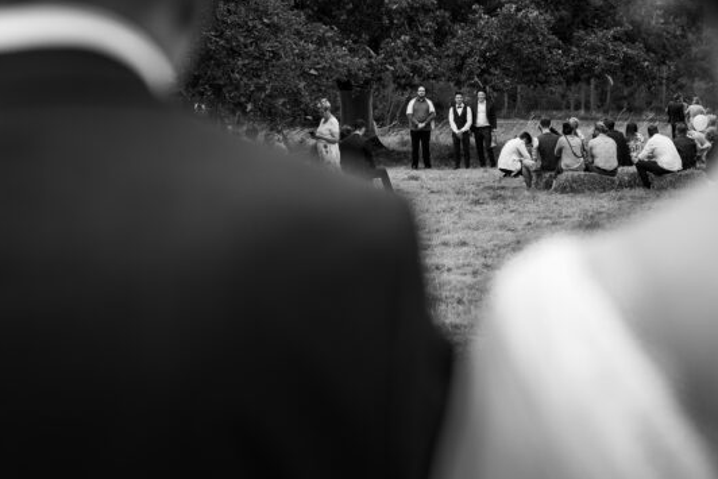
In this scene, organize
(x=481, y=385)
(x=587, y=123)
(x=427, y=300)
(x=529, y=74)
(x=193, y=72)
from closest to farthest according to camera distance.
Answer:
(x=481, y=385) < (x=427, y=300) < (x=193, y=72) < (x=529, y=74) < (x=587, y=123)

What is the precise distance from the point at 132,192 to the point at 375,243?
0.95ft

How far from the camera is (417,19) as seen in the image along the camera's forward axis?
33092 mm

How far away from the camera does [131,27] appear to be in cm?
177

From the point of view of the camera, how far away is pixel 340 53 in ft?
74.7

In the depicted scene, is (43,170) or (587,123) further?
(587,123)

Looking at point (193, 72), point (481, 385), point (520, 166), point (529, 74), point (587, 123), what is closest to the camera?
point (481, 385)

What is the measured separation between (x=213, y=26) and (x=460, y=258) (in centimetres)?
433

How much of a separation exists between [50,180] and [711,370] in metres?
0.75

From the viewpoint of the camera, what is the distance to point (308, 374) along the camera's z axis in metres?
1.70

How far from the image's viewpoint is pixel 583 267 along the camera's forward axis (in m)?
1.47

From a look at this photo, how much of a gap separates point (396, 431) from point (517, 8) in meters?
31.3

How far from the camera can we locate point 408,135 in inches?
1407

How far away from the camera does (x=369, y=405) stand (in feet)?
5.80

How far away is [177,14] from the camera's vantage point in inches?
71.0

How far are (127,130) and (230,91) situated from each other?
51.7ft

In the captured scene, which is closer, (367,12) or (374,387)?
(374,387)

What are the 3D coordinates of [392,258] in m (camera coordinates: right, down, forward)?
(0.04, 0.02, 1.77)

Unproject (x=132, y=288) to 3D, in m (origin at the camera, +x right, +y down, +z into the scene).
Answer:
(-0.24, 0.05, 1.63)

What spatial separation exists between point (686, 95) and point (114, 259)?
35.8 metres

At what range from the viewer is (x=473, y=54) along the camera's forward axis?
105 feet

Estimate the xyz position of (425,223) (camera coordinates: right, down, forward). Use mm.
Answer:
(851, -206, 18970)

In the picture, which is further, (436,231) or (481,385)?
(436,231)
